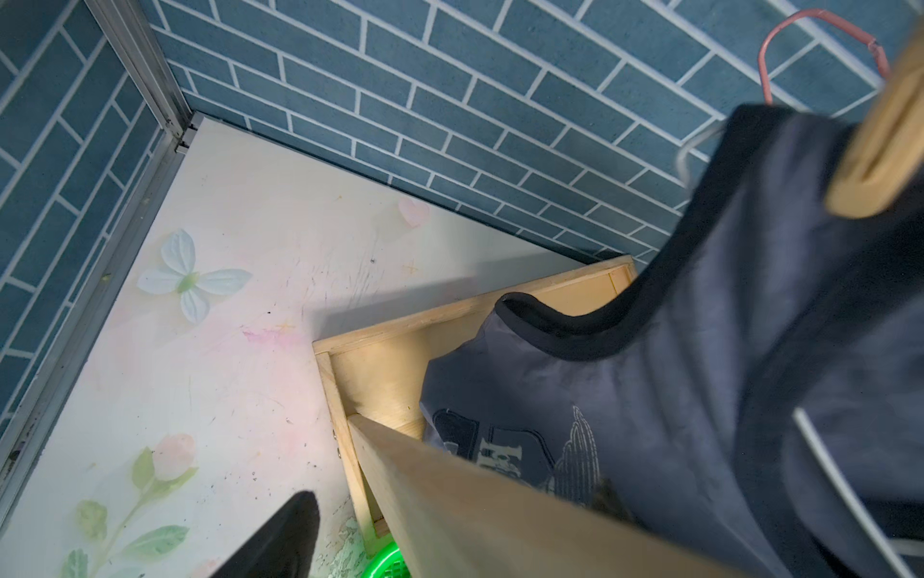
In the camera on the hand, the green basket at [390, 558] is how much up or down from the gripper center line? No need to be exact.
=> Down by 27 centimeters.
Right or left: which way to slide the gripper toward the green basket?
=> Left.
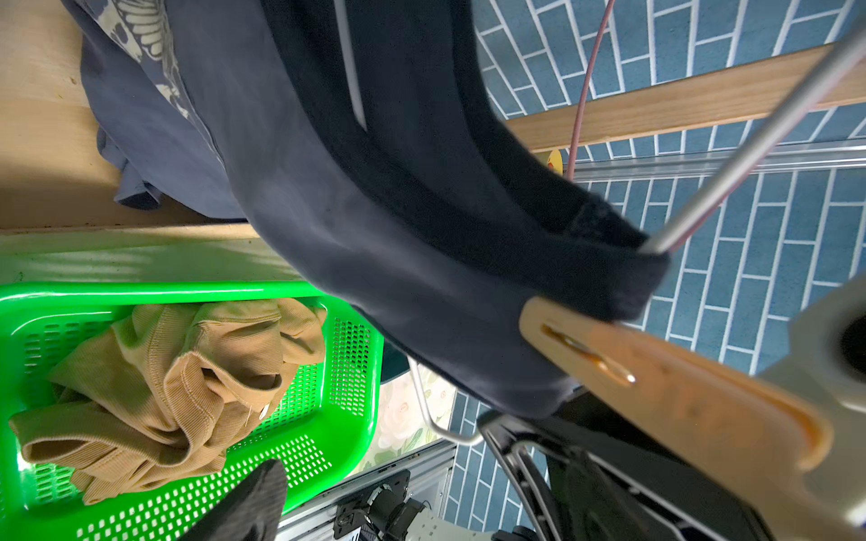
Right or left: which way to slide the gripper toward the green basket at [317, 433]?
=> Left.
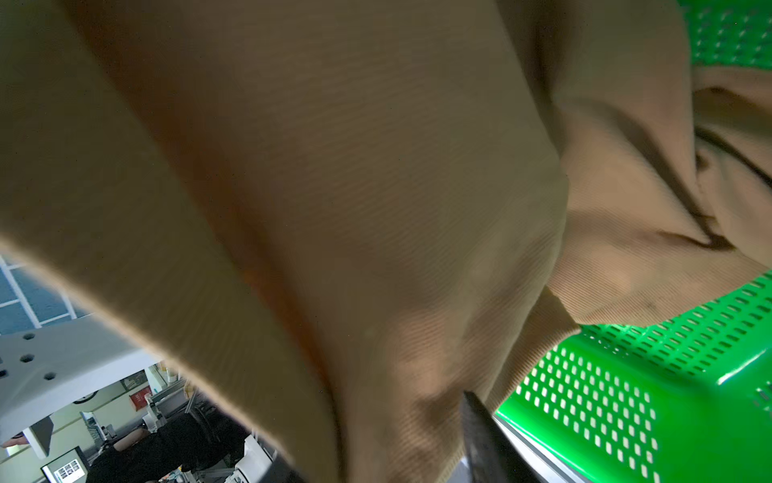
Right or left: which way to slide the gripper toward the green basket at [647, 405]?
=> Right.
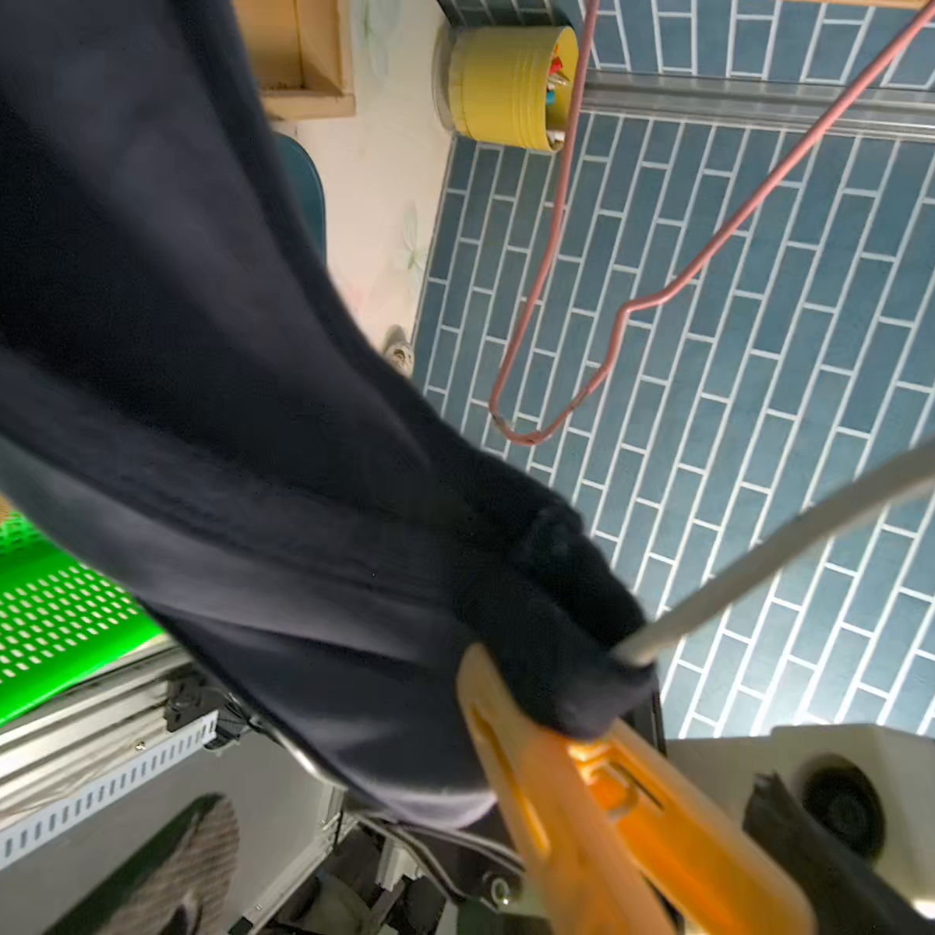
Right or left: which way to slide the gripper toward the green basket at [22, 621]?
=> Left.
